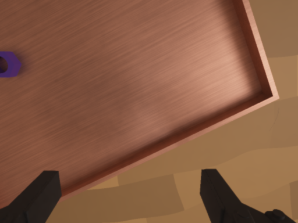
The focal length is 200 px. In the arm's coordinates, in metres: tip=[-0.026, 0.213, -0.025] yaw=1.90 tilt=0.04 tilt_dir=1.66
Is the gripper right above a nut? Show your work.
Nut: at (12, 64)
Where the gripper would land: (132, 143)
Gap right in the image: about -0.089 m
Gap up in the image: about 0.071 m
Image right, in the arm's axes = (cos(yaw), sin(yaw)) = (cos(1.90), sin(1.90)) = (-0.323, 0.946)
Image up, in the arm's axes = (-sin(yaw), cos(yaw)) = (-0.946, -0.323)
Move = gap right * image right + gap up * image up = -0.089 * (-0.323, 0.946) + 0.071 * (-0.946, -0.323) = (-0.038, -0.107) m
Target = tip + move = (-0.026, 0.213) + (-0.038, -0.107) = (-0.064, 0.106) m
Length of the move = sqrt((-0.038)^2 + (-0.107)^2) = 0.114 m
Lined up (within 0.02 m)? 0.114 >= 0.02, so no
